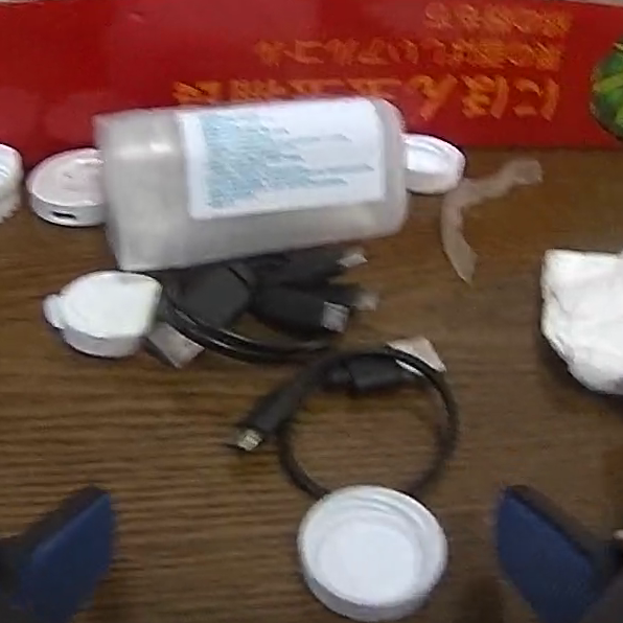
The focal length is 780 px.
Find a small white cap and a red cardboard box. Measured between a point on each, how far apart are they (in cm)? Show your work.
Small white cap: pixel (372, 549), depth ≈ 15.8 cm
Red cardboard box: pixel (470, 68), depth ≈ 28.8 cm
Difference in the image plane ≈ 15.1 cm
Depth difference = 28.8 − 15.8 = 13.0 cm
Total distance = √(difference in the image plane² + depth difference²) = √(15.1² + 13.0²) = 19.9 cm
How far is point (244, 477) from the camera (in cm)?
18.2
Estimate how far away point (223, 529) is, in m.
0.170
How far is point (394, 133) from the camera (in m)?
0.214
